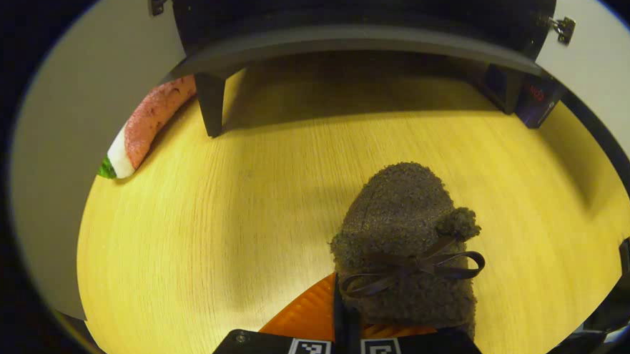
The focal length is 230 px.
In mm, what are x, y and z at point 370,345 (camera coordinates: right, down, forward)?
(17, 71, 61)

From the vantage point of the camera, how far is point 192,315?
0.156 meters

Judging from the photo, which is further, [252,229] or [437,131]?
[437,131]

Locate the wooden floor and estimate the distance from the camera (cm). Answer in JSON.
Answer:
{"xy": [211, 224], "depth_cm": 21.3}

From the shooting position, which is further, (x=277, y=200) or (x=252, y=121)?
(x=252, y=121)

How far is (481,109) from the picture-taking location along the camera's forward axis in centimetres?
28.9

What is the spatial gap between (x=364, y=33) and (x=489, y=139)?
0.232 metres

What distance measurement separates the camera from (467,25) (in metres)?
0.252

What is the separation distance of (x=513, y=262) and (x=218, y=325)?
289 mm

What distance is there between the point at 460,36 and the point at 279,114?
28.5 cm

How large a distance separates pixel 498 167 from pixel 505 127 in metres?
0.113

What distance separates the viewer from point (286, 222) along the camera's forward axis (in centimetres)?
20.7

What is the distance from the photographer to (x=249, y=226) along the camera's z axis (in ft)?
0.683

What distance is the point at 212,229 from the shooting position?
0.209 m

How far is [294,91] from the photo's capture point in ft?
1.102

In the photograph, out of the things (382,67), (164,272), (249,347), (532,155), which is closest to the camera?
(249,347)

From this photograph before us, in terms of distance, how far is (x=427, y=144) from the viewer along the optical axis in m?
0.250

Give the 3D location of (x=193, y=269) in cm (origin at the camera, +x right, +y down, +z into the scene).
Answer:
(-12.3, 10.0, 18.5)
